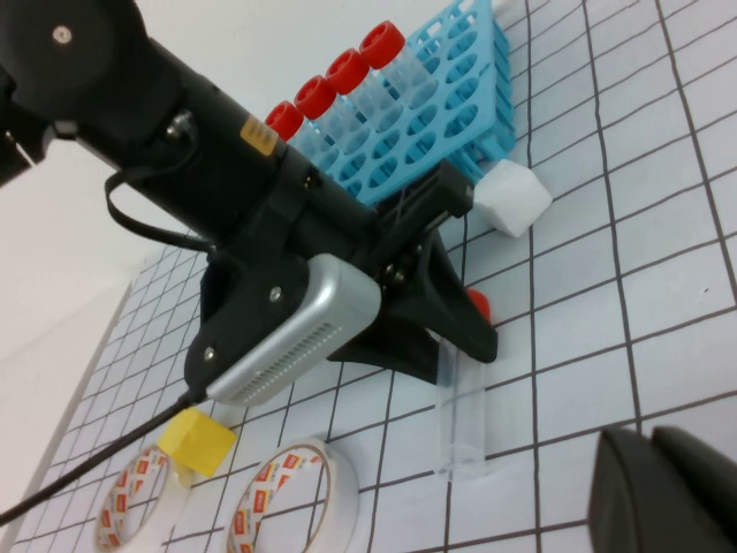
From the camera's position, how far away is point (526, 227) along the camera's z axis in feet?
1.31

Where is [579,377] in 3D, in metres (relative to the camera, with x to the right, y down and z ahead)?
(0.100, 0.041, 0.317)

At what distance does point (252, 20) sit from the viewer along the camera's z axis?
2.102 ft

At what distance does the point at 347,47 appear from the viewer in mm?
647

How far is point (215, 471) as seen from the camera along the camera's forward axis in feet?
1.56

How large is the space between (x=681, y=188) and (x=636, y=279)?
5.4 centimetres

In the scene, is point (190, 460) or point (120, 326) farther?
point (120, 326)

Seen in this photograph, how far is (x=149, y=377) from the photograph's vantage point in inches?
26.00

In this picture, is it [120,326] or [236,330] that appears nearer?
[236,330]

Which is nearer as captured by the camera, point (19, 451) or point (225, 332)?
point (225, 332)

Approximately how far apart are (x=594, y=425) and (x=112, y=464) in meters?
0.44

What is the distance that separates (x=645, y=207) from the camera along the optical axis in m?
0.35

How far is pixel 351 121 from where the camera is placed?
0.51 m

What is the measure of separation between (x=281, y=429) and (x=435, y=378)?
14.2 cm

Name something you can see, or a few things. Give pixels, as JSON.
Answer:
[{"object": "clear test tube", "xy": [462, 422]}]

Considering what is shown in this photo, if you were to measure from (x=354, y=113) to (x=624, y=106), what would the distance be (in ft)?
0.61

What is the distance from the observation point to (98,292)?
0.98 metres

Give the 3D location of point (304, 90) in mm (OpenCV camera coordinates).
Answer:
(-39, -139, 493)
